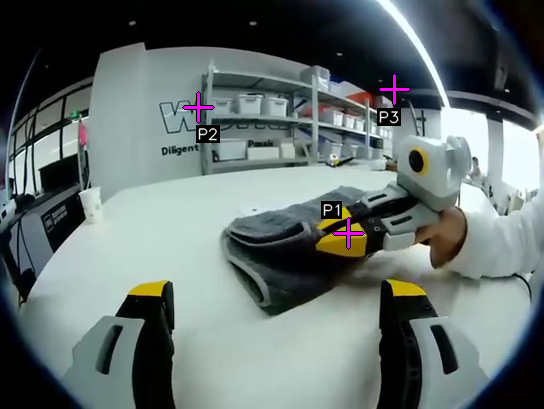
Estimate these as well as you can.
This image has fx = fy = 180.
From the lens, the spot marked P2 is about 210 cm away.
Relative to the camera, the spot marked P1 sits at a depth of 15 cm.
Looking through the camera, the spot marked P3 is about 338 cm away.
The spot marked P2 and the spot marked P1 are 264 cm apart.
